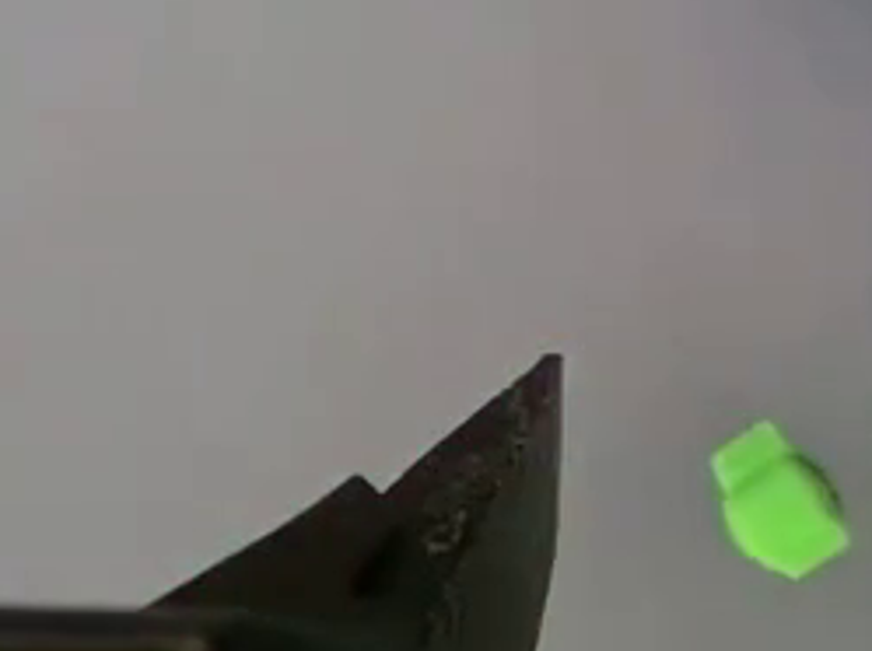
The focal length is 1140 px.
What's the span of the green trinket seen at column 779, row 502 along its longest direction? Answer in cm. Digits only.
2

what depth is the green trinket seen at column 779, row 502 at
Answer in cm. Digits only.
15

